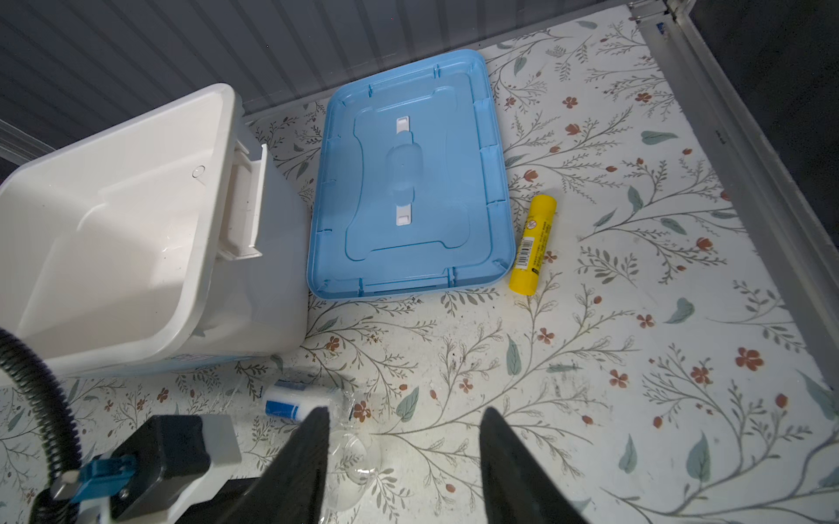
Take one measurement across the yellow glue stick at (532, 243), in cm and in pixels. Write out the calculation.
Actual span ≈ 10.0 cm
Edge pixels: (520, 294), (544, 194)
Span in the image = sqrt((544 - 520)^2 + (294 - 194)^2) = 103 px
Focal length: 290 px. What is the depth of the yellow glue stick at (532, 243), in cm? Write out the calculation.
Depth = focal length * actual span / span in the image = 290 * 10.0 / 103 = 28.2 cm
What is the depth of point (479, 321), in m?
0.300
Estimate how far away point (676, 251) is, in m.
0.271
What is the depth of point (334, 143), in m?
0.447
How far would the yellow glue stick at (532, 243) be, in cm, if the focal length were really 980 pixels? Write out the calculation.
Depth = focal length * actual span / span in the image = 980 * 10.0 / 103 = 95.1 cm
